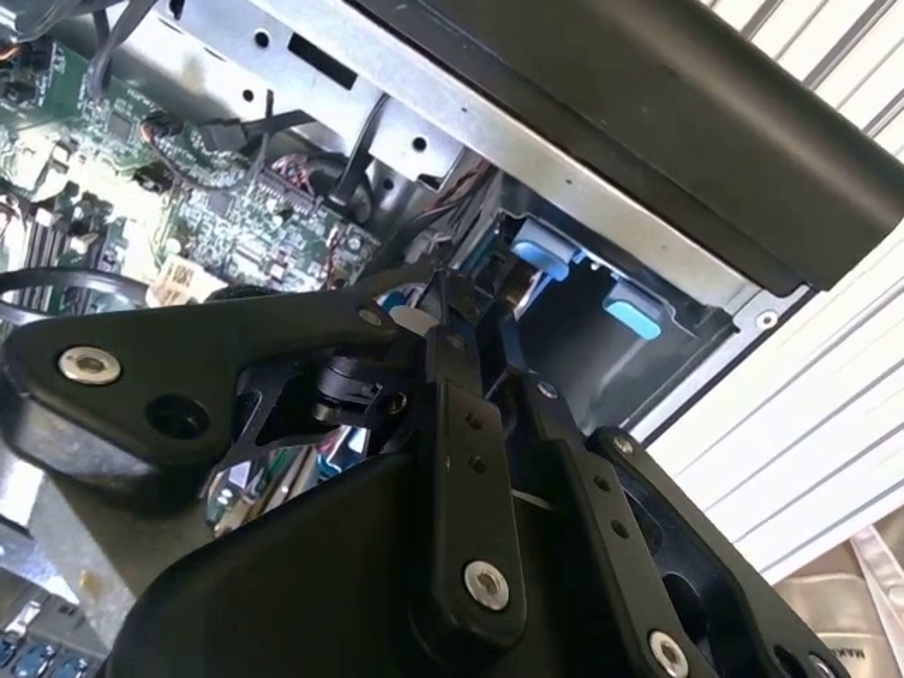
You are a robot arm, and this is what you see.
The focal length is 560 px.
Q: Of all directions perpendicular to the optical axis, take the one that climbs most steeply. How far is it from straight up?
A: About 60 deg
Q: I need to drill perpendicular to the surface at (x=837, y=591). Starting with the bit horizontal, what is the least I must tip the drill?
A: About 1 deg
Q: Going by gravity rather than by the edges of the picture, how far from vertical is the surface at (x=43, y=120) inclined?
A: About 89 deg
